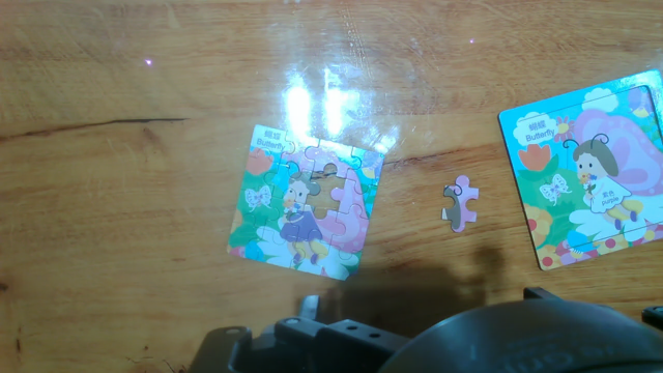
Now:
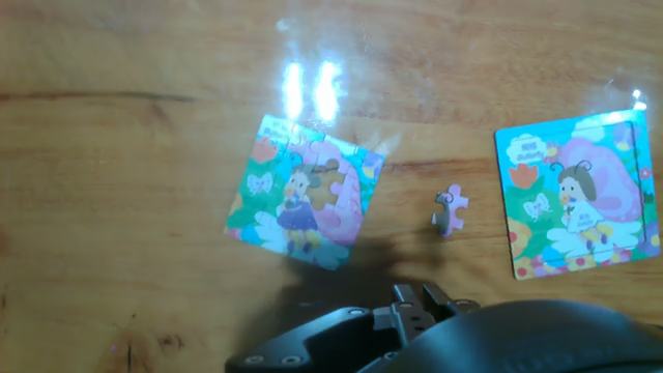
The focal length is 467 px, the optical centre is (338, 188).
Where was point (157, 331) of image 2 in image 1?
[171, 361]
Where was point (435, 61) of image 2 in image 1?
[425, 49]
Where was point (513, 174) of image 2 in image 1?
[523, 157]
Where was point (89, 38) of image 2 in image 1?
[76, 72]
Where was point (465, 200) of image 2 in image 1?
[475, 191]
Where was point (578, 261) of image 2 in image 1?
[608, 243]
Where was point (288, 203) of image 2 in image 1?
[289, 215]
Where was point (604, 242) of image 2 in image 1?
[634, 220]
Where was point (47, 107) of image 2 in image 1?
[41, 145]
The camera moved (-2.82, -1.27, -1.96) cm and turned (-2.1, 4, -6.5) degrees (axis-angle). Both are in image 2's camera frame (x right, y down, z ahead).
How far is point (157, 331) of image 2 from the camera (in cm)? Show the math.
Same point in image 1: (171, 361)
Lens distortion: small
Corrected for the turn = (171, 361) rotated by (2.1, -4, 6.5) degrees = (117, 324)
Parallax in x = 117 - 157 = -40 px
Pixels from centre = 117 - 338 = -221 px
Depth = (focal length * move right - pixels from centre * move ahead) / parallax = (467 * (-2.82) - (-221) * (-1.96)) / (-40) = (-1316.94 - 433.16) / (-40) = -1750.1 / (-40) = 43.8 cm
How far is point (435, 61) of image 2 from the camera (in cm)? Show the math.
Same point in image 1: (425, 49)
Lens distortion: small
Corrected for the turn = (425, 49) rotated by (2.1, -4, 6.5) degrees = (409, 41)
Parallax in x = 409 - 435 = -26 px
Pixels from centre = 409 - 338 = 71 px
Depth = (focal length * move right - pixels from centre * move ahead) / parallax = (467 * (-2.82) - 71 * (-1.96)) / (-26) = (-1316.94 - (-139.16)) / (-26) = -1177.78 / (-26) = 45.3 cm
